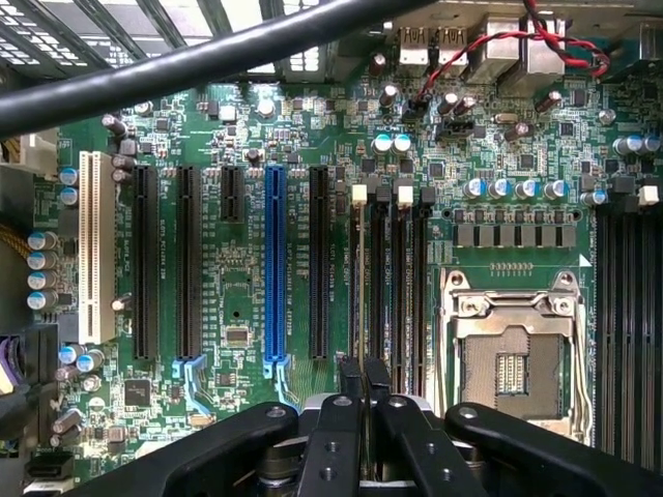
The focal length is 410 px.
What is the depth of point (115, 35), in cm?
15.6
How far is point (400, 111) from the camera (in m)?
0.200
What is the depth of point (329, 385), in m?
0.200
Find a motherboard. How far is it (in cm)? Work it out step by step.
Pixel: (240, 238)
Edge pixels: (32, 287), (595, 246)
Apparent size = √((595 − 32)² + (287 − 246)²) = 564 px
Actual size ≈ 27.2 cm
Depth = focal length × actual size ÷ apparent size = 410 × 27.2 ÷ 564 = 19.8 cm
